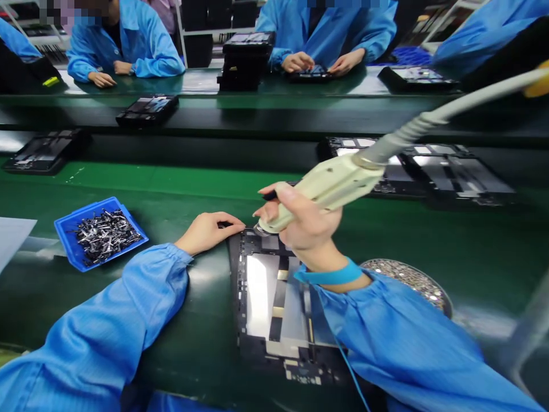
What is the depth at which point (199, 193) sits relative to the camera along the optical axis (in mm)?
365

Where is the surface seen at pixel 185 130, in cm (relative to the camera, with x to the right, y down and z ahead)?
(-39.0, -46.8, 75.5)

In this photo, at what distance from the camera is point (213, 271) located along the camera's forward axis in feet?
0.995

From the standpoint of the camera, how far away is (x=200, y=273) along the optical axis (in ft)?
0.973

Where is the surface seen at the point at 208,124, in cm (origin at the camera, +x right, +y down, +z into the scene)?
(-29.3, -50.9, 80.2)

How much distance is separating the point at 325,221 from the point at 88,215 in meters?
0.390

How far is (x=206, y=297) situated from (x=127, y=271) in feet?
0.484

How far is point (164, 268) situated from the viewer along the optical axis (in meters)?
0.207

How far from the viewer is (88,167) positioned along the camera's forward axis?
1.159 feet

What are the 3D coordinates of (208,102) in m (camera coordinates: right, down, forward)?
(-0.272, -0.606, 0.750)

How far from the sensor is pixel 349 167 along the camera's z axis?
0.152 meters

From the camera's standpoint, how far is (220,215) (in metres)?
0.301

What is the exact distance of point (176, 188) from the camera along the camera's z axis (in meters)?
0.367

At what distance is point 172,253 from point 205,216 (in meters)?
0.092

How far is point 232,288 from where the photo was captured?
0.911 ft
